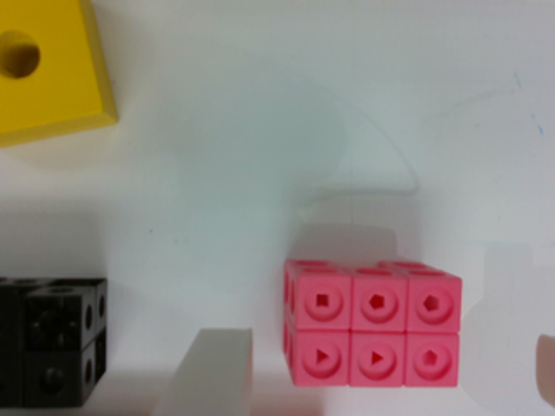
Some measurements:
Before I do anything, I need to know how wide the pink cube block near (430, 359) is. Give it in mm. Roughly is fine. 18
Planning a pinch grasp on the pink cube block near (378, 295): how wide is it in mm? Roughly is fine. 19
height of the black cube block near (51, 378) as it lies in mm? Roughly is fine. 36
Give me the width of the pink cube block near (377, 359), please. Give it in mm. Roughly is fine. 19
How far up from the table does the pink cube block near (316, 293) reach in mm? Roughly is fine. 39
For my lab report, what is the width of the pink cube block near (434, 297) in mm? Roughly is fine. 19
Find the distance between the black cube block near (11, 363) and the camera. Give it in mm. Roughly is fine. 178
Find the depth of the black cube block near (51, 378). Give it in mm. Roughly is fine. 182
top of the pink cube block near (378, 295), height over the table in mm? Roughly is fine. 39
